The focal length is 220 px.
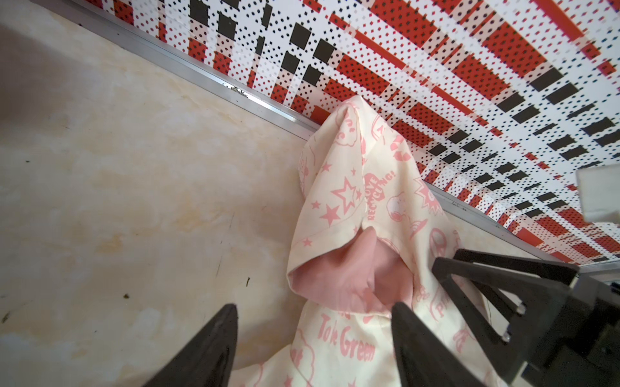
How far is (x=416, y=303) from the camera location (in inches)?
7.97

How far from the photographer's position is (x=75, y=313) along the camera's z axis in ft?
0.428

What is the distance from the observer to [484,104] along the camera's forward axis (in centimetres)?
27.7

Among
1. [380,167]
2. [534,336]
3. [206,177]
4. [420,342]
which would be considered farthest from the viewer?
[380,167]

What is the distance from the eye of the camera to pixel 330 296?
150 millimetres

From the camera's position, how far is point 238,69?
0.290 metres

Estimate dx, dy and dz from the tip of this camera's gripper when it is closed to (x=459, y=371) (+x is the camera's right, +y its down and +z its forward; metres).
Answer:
(0.041, -0.003, -0.034)

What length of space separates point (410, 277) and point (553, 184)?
1.121 ft

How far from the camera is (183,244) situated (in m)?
0.170

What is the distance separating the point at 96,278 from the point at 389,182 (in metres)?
0.257

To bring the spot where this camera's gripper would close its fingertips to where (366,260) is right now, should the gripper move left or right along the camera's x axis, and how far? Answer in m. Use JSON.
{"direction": "right", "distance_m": 0.041}

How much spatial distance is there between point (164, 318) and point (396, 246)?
0.217 meters

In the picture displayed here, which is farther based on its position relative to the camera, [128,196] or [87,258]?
[128,196]

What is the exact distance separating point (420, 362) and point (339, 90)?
0.953 ft

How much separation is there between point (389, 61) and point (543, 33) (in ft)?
0.458

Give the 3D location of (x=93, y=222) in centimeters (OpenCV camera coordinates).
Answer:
(-15.4, 2.0, 15.1)

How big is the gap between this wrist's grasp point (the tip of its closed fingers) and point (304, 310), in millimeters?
71

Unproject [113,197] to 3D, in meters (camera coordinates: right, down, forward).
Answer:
(-0.150, 0.004, 0.162)

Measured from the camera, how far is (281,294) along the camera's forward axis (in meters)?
0.187

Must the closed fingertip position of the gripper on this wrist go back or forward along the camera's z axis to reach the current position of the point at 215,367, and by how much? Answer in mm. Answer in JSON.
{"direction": "back", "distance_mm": 17}

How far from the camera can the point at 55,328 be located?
125mm

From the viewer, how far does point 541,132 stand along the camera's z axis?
0.293m

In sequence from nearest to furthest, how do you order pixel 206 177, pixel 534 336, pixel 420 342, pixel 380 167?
pixel 420 342
pixel 534 336
pixel 206 177
pixel 380 167

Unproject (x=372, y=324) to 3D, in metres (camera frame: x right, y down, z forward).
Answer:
(0.047, 0.100, 0.175)

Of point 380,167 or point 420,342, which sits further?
point 380,167

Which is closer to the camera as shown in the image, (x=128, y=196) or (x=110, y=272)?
(x=110, y=272)

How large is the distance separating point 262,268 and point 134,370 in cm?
9.4
